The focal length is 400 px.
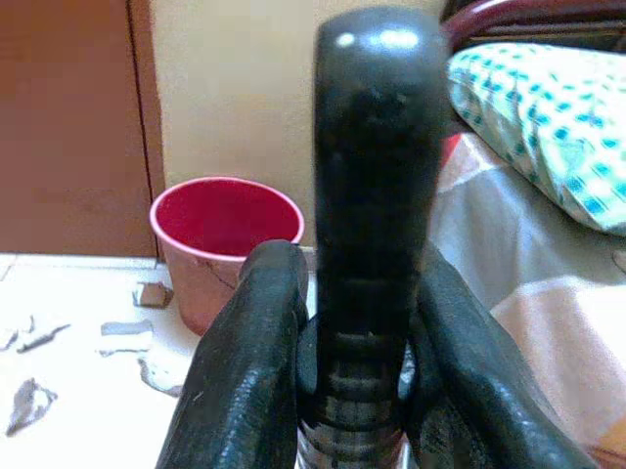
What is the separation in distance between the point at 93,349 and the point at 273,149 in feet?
1.865

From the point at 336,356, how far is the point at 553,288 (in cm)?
42.7

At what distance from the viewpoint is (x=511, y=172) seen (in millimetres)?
515

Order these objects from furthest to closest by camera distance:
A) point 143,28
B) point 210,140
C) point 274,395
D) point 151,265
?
point 151,265, point 210,140, point 143,28, point 274,395

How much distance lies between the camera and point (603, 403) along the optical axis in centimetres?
34.3

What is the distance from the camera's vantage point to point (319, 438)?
74 mm

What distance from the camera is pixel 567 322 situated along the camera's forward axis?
0.390 metres

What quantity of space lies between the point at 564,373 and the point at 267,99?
668mm

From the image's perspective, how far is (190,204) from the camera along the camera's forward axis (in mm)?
875

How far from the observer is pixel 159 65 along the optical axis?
0.741 meters

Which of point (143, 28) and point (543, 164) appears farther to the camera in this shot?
point (143, 28)

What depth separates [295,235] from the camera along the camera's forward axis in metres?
0.800

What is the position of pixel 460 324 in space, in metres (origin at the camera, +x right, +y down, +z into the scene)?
(0.024, 0.016, 0.064)

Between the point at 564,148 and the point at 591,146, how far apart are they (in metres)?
0.026

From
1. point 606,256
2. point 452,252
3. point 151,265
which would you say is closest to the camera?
point 606,256

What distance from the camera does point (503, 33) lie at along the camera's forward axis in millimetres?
644

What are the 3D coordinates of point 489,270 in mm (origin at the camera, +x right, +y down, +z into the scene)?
(222, 53, 504)

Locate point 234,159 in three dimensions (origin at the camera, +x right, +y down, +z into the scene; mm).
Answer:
(-178, -151, 877)

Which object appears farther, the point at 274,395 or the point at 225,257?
the point at 225,257

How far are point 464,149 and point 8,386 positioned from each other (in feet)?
3.004

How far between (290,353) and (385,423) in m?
0.024

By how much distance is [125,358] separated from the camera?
0.821 metres

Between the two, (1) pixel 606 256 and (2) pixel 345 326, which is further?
(1) pixel 606 256
